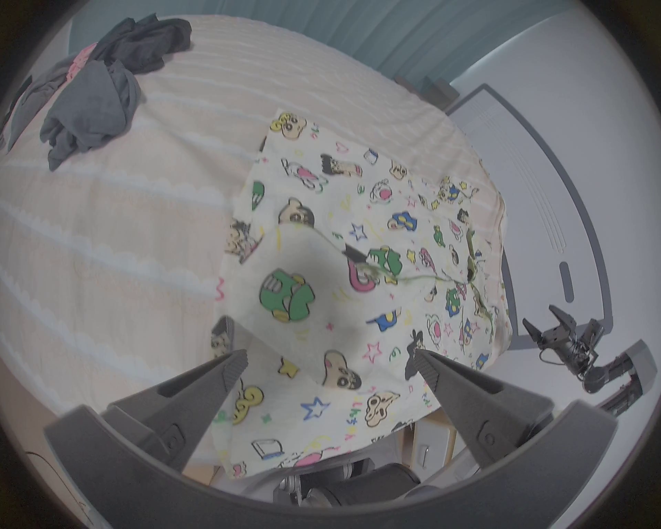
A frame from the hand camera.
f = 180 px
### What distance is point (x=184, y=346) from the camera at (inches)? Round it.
Estimated at 4 in.

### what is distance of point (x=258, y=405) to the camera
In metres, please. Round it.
0.11 m from the camera.

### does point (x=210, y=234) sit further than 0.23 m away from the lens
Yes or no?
no

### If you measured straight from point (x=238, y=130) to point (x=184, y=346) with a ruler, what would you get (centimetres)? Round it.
That's roughly 24 cm.

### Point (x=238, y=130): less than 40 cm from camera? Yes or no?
yes

